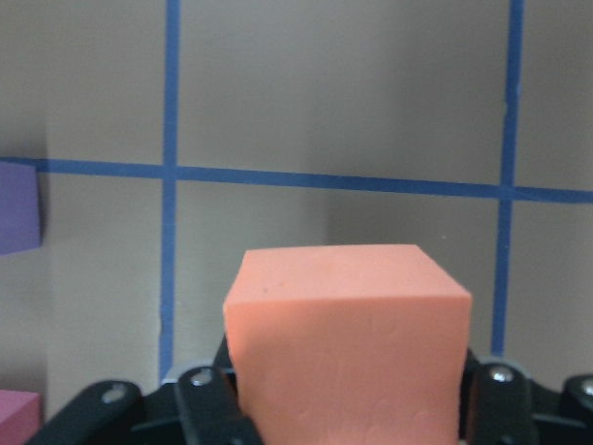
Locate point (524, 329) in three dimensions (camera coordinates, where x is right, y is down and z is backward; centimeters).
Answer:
(16.7, 7.8, -32.7)

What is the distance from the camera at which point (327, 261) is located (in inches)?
5.77

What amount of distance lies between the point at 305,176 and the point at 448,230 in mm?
109

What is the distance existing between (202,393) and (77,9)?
0.317 m

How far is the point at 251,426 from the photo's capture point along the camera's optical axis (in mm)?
85

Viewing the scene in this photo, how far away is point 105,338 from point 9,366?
7.6 cm

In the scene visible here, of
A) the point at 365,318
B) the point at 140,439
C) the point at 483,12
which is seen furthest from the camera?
the point at 483,12

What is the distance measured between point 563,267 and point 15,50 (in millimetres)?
420

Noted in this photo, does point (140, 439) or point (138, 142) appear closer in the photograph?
point (140, 439)

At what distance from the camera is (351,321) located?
117mm

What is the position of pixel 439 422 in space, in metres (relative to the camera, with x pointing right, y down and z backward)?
(0.027, 0.037, -0.084)

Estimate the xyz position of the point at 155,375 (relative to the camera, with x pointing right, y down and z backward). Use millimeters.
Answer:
(-104, 113, -336)

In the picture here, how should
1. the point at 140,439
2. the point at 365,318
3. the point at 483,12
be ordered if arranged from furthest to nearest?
the point at 483,12
the point at 365,318
the point at 140,439

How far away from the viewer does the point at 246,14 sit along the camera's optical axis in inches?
12.54

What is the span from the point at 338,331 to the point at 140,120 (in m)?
0.260

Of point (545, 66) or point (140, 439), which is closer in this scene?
point (140, 439)

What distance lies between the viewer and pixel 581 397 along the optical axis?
3.80 inches

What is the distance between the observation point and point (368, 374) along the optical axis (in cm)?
11.9

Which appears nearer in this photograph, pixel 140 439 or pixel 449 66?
pixel 140 439

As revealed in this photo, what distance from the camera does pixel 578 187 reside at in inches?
12.56

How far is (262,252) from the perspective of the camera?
0.518 ft

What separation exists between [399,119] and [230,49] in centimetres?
12.9

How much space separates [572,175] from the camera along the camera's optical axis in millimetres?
319
